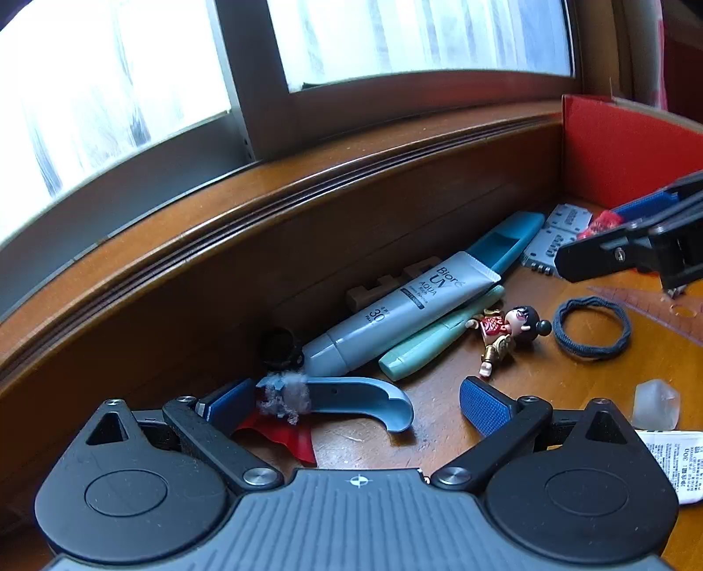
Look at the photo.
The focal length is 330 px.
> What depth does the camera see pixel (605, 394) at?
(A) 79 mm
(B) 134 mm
B
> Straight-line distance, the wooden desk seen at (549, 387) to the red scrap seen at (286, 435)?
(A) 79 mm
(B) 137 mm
B
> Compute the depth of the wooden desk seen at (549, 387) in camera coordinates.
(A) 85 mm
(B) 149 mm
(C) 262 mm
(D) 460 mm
B
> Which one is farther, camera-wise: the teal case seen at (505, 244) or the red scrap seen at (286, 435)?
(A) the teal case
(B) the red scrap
A
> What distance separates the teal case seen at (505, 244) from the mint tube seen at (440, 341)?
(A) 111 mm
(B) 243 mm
A
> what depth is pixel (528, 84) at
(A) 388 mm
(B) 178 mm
A
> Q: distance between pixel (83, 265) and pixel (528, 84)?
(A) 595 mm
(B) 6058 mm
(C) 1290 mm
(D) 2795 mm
A
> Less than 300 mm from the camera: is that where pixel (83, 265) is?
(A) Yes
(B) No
A
